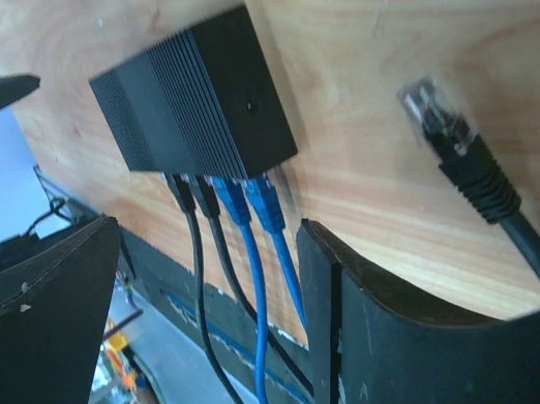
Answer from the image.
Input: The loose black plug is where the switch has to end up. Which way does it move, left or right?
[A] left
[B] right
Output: B
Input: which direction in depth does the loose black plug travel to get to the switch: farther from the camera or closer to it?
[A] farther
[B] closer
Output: A
